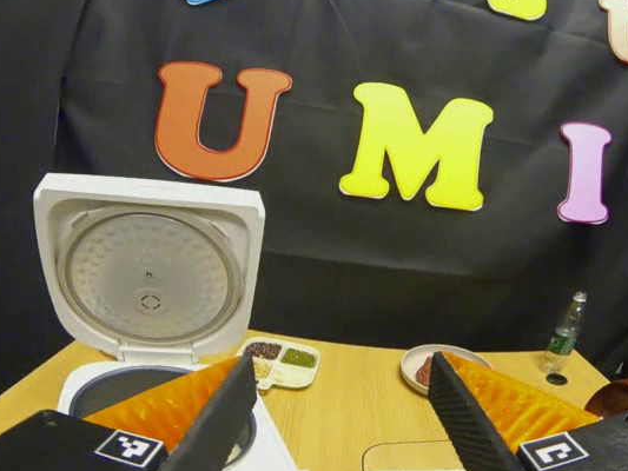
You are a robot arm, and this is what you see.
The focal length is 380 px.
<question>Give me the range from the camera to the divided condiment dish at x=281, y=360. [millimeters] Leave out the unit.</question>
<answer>666</answer>
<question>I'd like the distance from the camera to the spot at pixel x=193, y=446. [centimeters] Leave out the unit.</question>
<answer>8.5</answer>
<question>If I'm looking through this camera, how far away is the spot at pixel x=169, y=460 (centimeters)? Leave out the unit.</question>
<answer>7.4</answer>
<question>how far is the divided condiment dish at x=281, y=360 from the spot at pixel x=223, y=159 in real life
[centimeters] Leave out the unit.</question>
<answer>48.8</answer>
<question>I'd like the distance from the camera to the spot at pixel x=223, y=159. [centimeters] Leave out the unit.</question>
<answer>79.5</answer>
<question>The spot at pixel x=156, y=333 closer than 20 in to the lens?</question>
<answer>yes</answer>
